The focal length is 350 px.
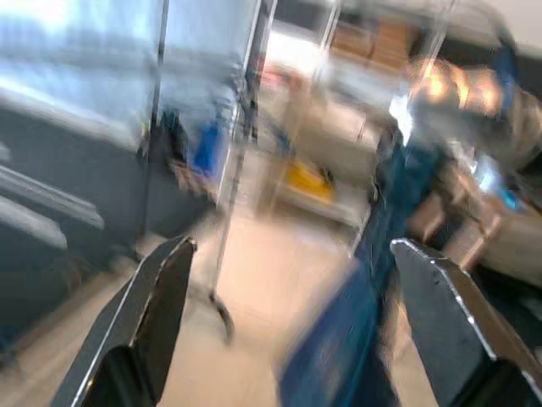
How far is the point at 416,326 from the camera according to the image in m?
0.094

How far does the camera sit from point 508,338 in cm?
6.7

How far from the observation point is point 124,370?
6.6 centimetres

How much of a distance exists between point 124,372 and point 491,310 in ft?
0.248

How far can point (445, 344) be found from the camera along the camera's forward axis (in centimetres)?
7.8

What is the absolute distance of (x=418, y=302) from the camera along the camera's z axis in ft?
0.306

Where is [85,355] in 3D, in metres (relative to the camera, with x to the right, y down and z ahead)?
(-0.036, 0.029, 0.064)

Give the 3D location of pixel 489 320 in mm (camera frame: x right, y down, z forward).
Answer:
(44, 24, 70)

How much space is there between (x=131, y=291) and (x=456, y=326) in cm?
7.2

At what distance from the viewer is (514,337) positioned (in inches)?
2.64

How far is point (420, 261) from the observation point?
0.309 feet

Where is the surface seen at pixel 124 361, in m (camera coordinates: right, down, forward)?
(-0.029, 0.031, 0.065)

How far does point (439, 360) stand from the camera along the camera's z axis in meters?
0.080

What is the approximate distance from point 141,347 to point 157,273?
0.018 m

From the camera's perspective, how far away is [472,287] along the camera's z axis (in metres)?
0.079
